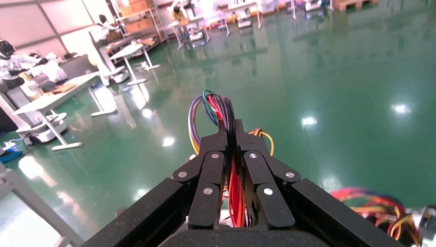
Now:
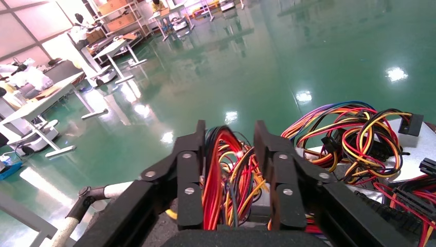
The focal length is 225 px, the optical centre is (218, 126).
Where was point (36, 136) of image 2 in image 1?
[45, 128]
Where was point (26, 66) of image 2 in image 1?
[48, 60]
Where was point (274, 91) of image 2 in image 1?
[283, 115]
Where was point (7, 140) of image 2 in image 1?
[17, 128]
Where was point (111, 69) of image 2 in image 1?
[124, 70]
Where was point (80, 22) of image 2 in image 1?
[103, 23]
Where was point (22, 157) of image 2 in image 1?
[28, 146]
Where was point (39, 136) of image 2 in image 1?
[48, 128]
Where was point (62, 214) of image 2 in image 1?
[64, 212]
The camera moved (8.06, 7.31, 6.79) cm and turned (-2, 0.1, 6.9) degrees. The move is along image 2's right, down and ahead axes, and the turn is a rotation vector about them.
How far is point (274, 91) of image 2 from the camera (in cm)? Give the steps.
In image 1: (283, 115)
Lens distortion: small
With the camera's turn undone = (283, 115) rotated by (2, -0.1, -6.9) degrees = (280, 99)
Shift in y = 99 - 91 = 8 px, too small to triangulate
Depth ≈ 223.7 cm
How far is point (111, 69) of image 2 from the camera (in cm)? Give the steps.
In image 1: (124, 70)
Lens distortion: small
With the camera's turn undone = (124, 70) rotated by (2, -0.1, -6.9) degrees = (116, 73)
Shift in x = 116 - 111 = 5 px, too small to triangulate
Depth ≈ 448.5 cm
